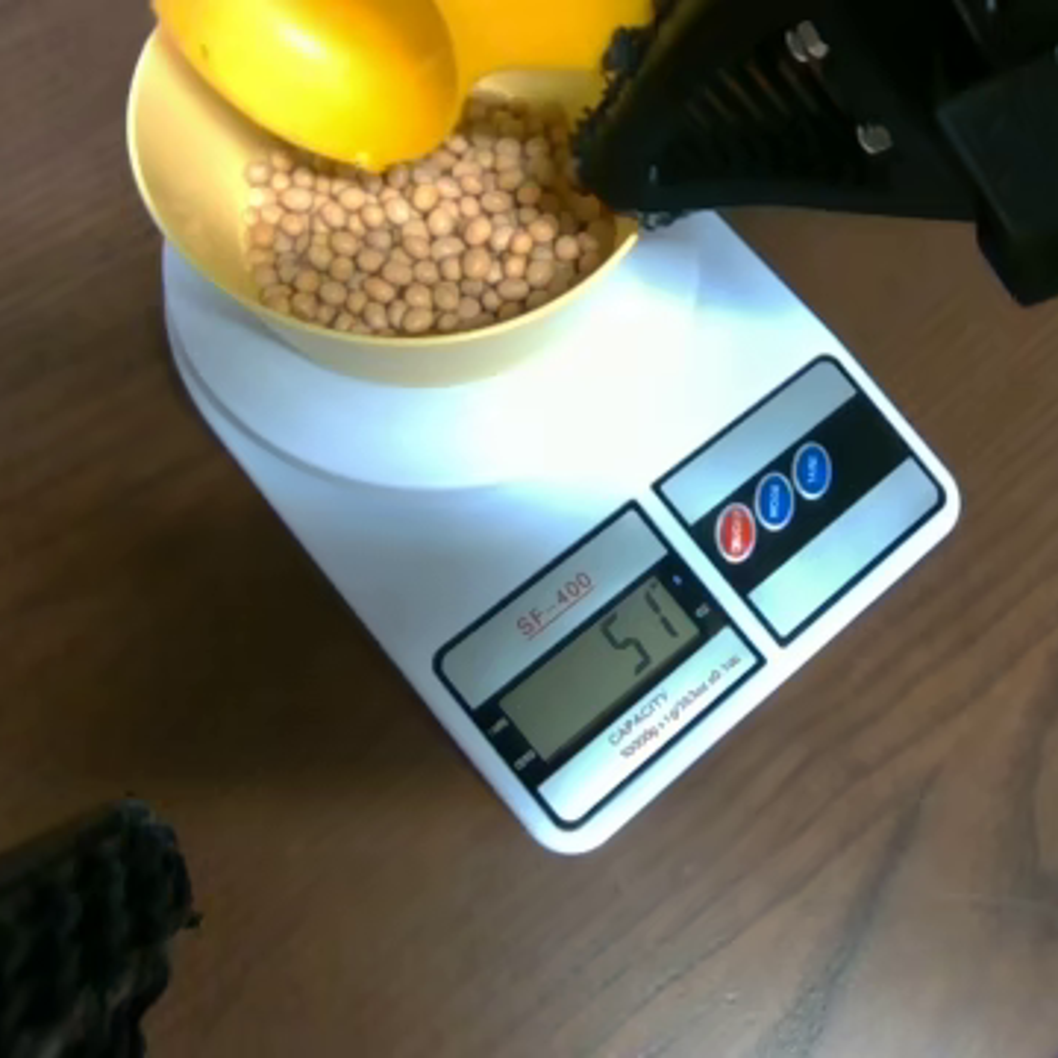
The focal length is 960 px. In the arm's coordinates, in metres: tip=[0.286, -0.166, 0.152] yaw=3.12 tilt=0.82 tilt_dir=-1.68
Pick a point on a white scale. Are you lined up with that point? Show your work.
White scale: at (601, 527)
Spot straight below the gripper: (582, 881)
Error right in the picture ~ 0.001 m
Error up in the picture ~ 0.087 m
Picture right, in the arm's axes = (cos(yaw), sin(yaw)) = (cos(3.12), sin(3.12)) = (-1.000, 0.022)
Picture up, in the arm's axes = (-sin(yaw), cos(yaw)) = (-0.022, -1.000)
Move = error right * picture right + error up * picture up = 0.001 * (-1.000, 0.022) + 0.087 * (-0.022, -1.000) = (-0.003, -0.087) m
Goal = tip + move = (0.286, -0.166) + (-0.003, -0.087) = (0.283, -0.253) m
Distance to move = sqrt((-0.003)**2 + (-0.087)**2) = 0.087 m
Lined up (within 0.02 m)? 0.087 >= 0.02, so no
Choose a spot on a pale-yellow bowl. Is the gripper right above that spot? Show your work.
Pale-yellow bowl: at (198, 142)
Spot straight below the gripper: (582, 881)
Error right in the picture ~ -0.100 m
Error up in the picture ~ 0.162 m
Picture right, in the arm's axes = (cos(yaw), sin(yaw)) = (cos(3.12), sin(3.12)) = (-1.000, 0.022)
Picture up, in the arm's axes = (-sin(yaw), cos(yaw)) = (-0.022, -1.000)
Move = error right * picture right + error up * picture up = -0.100 * (-1.000, 0.022) + 0.162 * (-0.022, -1.000) = (0.096, -0.164) m
Goal = tip + move = (0.286, -0.166) + (0.096, -0.164) = (0.382, -0.330) m
Distance to move = sqrt(0.096**2 + (-0.164)**2) = 0.190 m
Lined up (within 0.02 m)? 0.190 >= 0.02, so no
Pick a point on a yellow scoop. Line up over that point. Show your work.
Yellow scoop: at (348, 72)
Spot straight below the gripper: (582, 881)
Error right in the picture ~ -0.062 m
Error up in the picture ~ 0.166 m
Picture right, in the arm's axes = (cos(yaw), sin(yaw)) = (cos(3.12), sin(3.12)) = (-1.000, 0.022)
Picture up, in the arm's axes = (-sin(yaw), cos(yaw)) = (-0.022, -1.000)
Move = error right * picture right + error up * picture up = -0.062 * (-1.000, 0.022) + 0.166 * (-0.022, -1.000) = (0.058, -0.167) m
Goal = tip + move = (0.286, -0.166) + (0.058, -0.167) = (0.344, -0.333) m
Distance to move = sqrt(0.058**2 + (-0.167)**2) = 0.177 m
Lined up before the move (within 0.02 m)? 0.177 >= 0.02, so no
